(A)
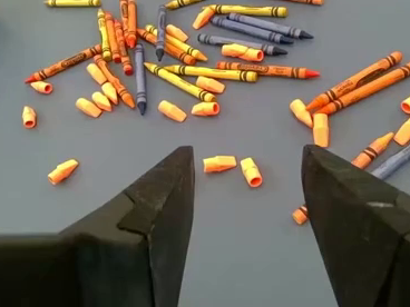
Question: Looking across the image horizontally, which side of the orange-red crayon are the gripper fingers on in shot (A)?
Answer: left

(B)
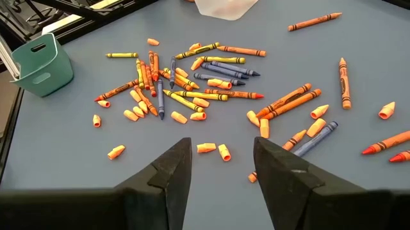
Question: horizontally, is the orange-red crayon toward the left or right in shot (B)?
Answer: right

